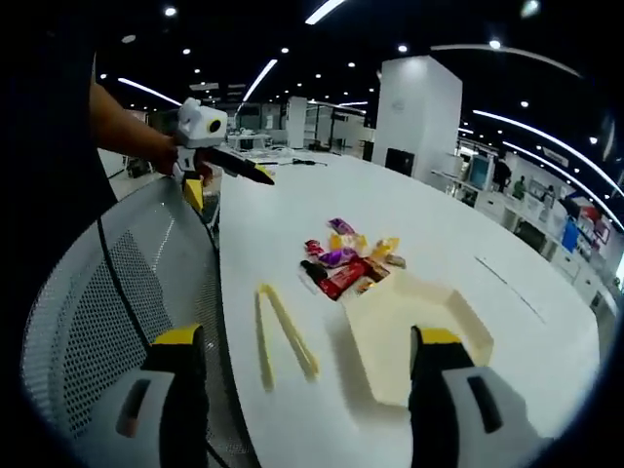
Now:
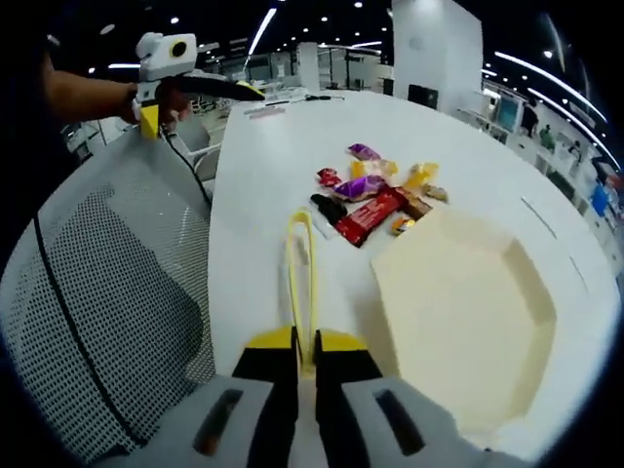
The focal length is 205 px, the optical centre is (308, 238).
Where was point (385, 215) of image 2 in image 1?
[355, 279]
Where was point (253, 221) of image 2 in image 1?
[257, 277]
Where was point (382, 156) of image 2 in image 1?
[355, 231]
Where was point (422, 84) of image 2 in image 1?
[400, 148]
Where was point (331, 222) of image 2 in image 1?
[315, 282]
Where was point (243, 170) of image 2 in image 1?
[243, 231]
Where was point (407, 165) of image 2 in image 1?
[374, 239]
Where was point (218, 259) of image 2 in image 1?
[232, 303]
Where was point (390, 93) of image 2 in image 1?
[369, 157]
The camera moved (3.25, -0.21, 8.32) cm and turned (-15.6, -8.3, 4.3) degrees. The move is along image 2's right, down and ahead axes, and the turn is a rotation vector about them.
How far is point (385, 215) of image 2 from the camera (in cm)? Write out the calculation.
Same point in image 1: (355, 279)
Lens distortion: small
Without the rotation = (355, 279) rotated by (15.6, 8.3, -4.3) degrees = (388, 218)
Disparity in x = 388 − 385 = 3 px, too small to triangulate
Depth by eye ≈ 20.9 cm
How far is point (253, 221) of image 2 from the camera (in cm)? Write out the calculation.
Same point in image 1: (257, 277)
Lens distortion: small
Without the rotation = (257, 277) rotated by (15.6, 8.3, -4.3) degrees = (289, 223)
Disparity in x = 289 − 253 = 36 px
Pixels from centre = 289 − 308 = -19 px
Depth = (focal length × move right − pixels from centre × move ahead) ÷ disparity = (205 × 3.25 − (-19) × 8.32) ÷ 36 = (666.25 − (-158.08)) ÷ 36 = 824.33 ÷ 36 = 22.9 cm
